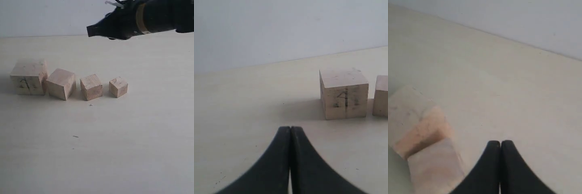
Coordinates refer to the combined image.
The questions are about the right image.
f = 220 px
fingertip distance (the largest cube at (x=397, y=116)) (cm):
23.1
